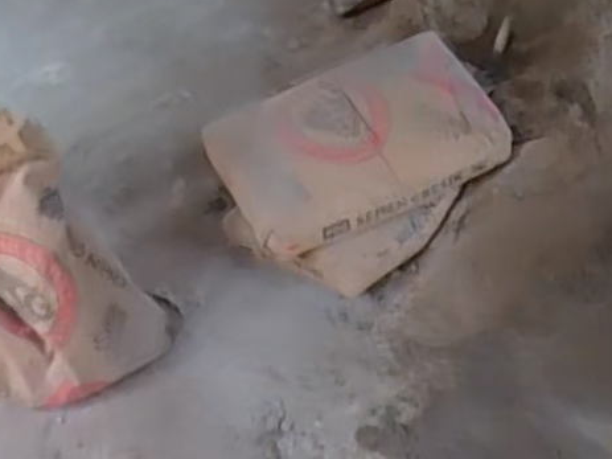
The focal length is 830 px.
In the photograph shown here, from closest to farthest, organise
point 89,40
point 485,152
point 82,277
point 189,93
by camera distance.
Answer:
point 82,277 < point 485,152 < point 189,93 < point 89,40

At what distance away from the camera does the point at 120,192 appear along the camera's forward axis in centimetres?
209.2

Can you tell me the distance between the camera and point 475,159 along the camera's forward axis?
5.563ft

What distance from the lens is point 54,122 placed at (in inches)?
87.88

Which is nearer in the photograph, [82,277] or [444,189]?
[82,277]

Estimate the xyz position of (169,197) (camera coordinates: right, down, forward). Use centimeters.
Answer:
(-33.2, -7.8, 206.3)

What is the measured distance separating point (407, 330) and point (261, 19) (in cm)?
123.1

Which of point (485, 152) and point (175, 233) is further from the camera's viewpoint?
point (175, 233)

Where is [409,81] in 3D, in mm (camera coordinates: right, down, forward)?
(211, -302, 1679)

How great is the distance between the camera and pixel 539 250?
176.2cm

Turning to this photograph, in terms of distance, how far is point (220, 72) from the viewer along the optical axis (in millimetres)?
2347

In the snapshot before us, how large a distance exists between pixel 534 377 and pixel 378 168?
516mm

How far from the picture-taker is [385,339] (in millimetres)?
1683

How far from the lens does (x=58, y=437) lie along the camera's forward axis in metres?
1.58

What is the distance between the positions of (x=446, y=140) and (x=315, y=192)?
287 millimetres

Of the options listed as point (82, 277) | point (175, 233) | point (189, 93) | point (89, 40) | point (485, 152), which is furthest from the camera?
point (89, 40)

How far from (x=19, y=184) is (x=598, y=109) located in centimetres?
120.3

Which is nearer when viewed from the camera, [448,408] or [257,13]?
[448,408]

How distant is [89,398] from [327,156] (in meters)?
0.66

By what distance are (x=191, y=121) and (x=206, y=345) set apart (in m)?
0.73

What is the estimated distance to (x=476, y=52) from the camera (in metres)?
2.07

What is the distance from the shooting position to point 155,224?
2.05 meters

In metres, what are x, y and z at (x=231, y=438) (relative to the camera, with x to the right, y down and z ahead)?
(-0.136, 0.388, 1.554)
